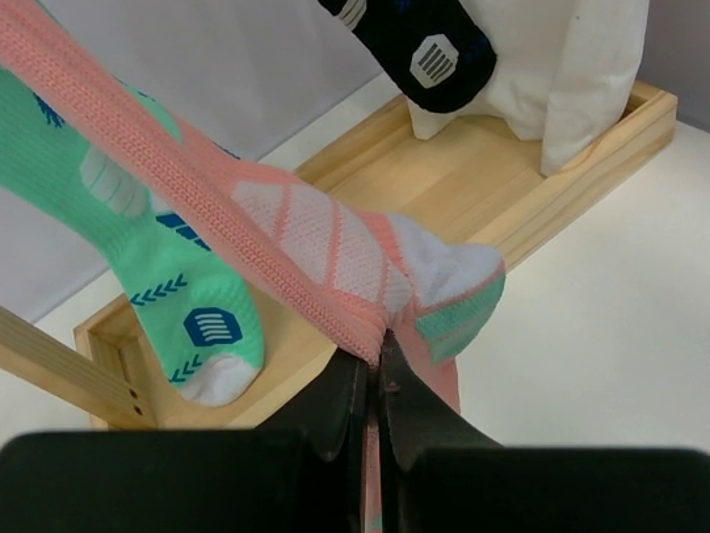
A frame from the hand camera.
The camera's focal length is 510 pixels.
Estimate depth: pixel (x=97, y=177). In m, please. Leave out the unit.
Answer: 0.338
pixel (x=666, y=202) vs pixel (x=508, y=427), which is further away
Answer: pixel (x=666, y=202)
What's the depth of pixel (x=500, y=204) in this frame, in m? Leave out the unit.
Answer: 0.488
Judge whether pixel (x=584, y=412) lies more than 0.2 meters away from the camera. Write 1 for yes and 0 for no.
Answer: 1
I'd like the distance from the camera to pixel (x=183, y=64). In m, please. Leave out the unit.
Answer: 0.608
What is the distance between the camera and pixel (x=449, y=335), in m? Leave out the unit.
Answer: 0.179
